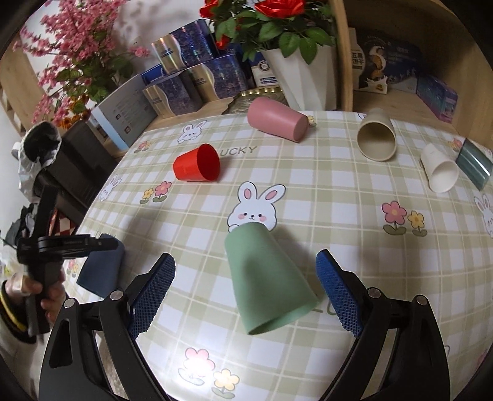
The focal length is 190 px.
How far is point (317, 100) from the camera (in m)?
0.36
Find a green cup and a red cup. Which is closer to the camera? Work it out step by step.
Green cup: at (273, 294), depth ≈ 13.5 cm
Red cup: at (199, 164), depth ≈ 30.3 cm
Comparison: 13.5 < 30.3
Closer to the camera: green cup
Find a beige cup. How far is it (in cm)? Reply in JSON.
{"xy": [375, 138], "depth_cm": 27.0}
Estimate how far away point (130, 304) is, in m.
0.07
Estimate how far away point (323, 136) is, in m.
0.32
